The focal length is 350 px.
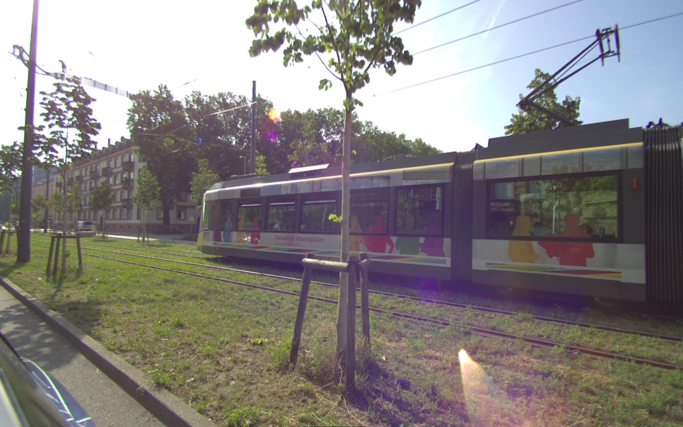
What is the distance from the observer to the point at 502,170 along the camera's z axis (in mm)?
7558

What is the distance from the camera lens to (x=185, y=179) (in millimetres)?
53046

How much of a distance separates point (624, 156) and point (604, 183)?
7.57ft

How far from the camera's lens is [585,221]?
6649 mm

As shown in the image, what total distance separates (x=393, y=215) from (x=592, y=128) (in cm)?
452

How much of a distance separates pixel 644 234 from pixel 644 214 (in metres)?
0.33

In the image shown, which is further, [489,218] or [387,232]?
[387,232]

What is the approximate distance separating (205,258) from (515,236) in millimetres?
14054

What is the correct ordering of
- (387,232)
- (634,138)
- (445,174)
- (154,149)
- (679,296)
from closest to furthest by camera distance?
(679,296) → (634,138) → (445,174) → (387,232) → (154,149)

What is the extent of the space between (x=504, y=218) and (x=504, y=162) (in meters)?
1.15

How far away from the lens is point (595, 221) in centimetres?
649

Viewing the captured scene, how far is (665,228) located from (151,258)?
18.4 metres

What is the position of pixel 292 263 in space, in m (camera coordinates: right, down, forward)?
(-1.43, 1.62, 11.51)

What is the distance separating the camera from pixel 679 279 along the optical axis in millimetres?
5694

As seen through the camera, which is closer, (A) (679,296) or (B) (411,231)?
(A) (679,296)

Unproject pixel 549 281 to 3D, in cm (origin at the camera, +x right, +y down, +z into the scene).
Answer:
(410, 130, 683)

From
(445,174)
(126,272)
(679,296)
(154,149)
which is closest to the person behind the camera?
(679,296)

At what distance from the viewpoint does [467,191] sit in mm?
10337

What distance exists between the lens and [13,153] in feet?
54.0

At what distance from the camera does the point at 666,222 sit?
19.4 ft

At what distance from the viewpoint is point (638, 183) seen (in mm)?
7943

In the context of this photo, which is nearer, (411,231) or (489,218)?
(489,218)

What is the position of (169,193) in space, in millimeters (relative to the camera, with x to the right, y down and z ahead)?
(-24203, -2605, 51626)
